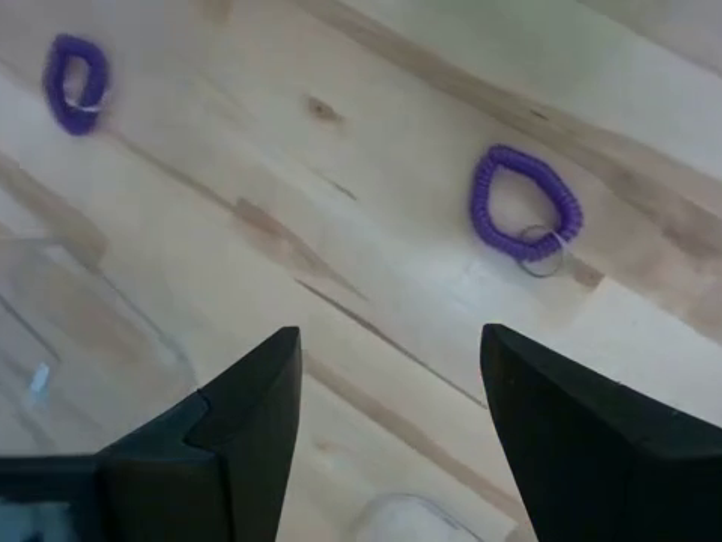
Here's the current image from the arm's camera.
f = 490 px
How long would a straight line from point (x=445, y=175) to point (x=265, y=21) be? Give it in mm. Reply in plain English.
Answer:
119 millimetres
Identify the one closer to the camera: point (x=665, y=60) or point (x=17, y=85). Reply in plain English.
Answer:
Point (x=665, y=60) sits closer.
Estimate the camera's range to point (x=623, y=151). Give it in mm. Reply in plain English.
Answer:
I'd estimate 209 millimetres.
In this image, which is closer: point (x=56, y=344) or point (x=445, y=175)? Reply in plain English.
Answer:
Pretty sure it's point (x=445, y=175).
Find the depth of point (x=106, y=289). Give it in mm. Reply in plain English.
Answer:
Around 307 millimetres.
